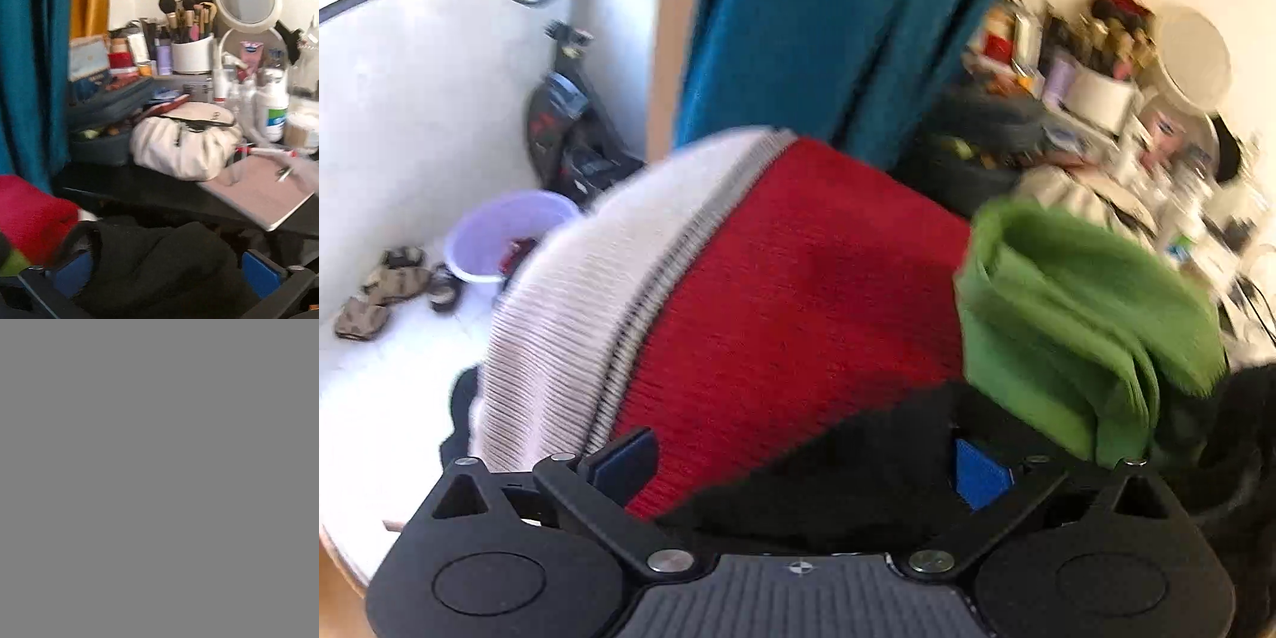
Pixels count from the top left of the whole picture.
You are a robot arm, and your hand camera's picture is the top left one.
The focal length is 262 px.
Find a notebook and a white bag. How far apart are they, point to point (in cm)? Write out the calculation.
Notebook: pixel (263, 191), depth ≈ 47.7 cm
White bag: pixel (186, 146), depth ≈ 49.5 cm
Offset across the image ≈ 17.1 cm
Depth offset = 49.5 - 47.7 = 1.8 cm
Distance = √(offset across the image² + depth offset²) = √(17.1² + 1.8²) = 17.2 cm
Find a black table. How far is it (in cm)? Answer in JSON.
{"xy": [301, 213], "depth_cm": 43.1}
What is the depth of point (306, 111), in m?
0.637
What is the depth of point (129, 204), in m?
0.501
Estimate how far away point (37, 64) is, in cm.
42.9
